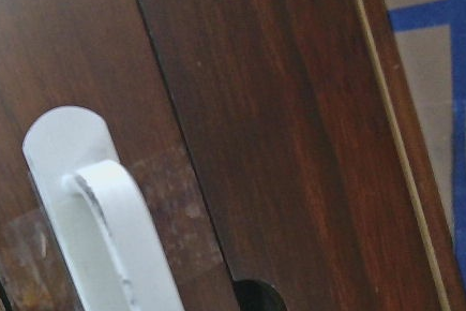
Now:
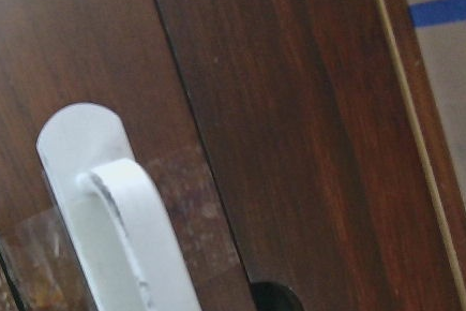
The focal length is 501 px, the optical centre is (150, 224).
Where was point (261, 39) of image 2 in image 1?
[244, 43]
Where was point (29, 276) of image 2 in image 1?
[15, 275]
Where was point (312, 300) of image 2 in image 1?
[294, 298]
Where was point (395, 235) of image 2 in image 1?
[375, 234]
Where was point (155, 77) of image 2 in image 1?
[139, 80]
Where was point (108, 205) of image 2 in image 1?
[92, 205]
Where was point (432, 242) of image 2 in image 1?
[411, 241]
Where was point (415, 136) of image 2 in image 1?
[394, 138]
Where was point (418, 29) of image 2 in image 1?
[397, 33]
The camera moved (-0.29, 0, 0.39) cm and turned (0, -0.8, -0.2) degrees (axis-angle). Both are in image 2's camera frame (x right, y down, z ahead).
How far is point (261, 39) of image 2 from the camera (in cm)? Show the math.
In image 1: (244, 43)
Lens distortion: small
Corrected for the turn = (244, 43) rotated by (0, 0.8, 0.2) degrees = (252, 43)
Parallax in x = 252 - 261 = -9 px, too small to triangulate
Estimated depth ≈ 19.2 cm
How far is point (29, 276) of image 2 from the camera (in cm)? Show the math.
In image 1: (15, 275)
Lens distortion: small
Corrected for the turn = (15, 275) rotated by (0, 0.8, 0.2) degrees = (22, 274)
Parallax in x = 22 - 29 = -7 px, too small to triangulate
Estimated depth ≈ 16.2 cm
